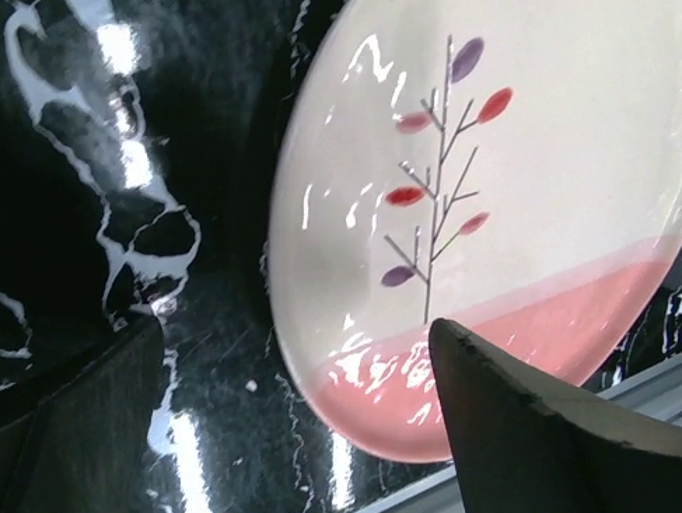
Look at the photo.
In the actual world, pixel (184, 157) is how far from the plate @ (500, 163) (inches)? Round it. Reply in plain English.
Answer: The distance from pixel (184, 157) to the plate @ (500, 163) is 4 inches.
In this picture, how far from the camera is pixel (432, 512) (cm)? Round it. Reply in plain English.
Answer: The camera sees pixel (432, 512) at a depth of 26 centimeters.
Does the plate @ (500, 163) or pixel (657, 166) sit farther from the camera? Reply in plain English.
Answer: Of the plate @ (500, 163) and pixel (657, 166), the one sitting further away is pixel (657, 166).
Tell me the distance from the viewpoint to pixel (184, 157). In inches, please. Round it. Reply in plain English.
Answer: Relative to the camera, pixel (184, 157) sits at a depth of 5 inches.
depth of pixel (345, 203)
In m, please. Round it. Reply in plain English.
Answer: Measured from the camera, pixel (345, 203) is 0.16 meters away.
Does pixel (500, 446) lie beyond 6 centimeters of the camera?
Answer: Yes.
